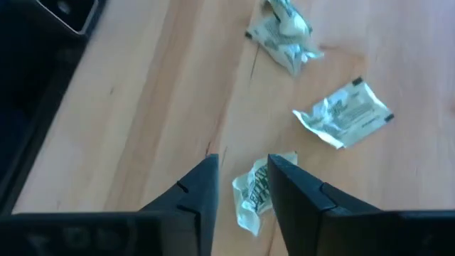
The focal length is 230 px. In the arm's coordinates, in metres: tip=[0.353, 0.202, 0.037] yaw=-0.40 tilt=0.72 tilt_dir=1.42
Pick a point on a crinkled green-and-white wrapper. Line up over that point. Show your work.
Crinkled green-and-white wrapper: pixel (250, 184)
Spot straight below the gripper: (255, 175)
Error right in the image: about -0.002 m
Error up in the image: about -0.005 m
Image right, in the arm's axes = (cos(yaw), sin(yaw)) = (cos(-0.40), sin(-0.40)) = (0.921, -0.389)
Image up, in the arm's axes = (-sin(yaw), cos(yaw)) = (0.389, 0.921)
Move = error right * image right + error up * image up = -0.002 * (0.921, -0.389) + (-0.005) * (0.389, 0.921) = (-0.004, -0.004) m
New position = tip + move = (0.353, 0.202) + (-0.004, -0.004) = (0.349, 0.198) m
Length of the move = sqrt((-0.004)^2 + (-0.004)^2) = 0.006 m
Lined up before moving (within 0.02 m)? 0.006 < 0.02, so yes
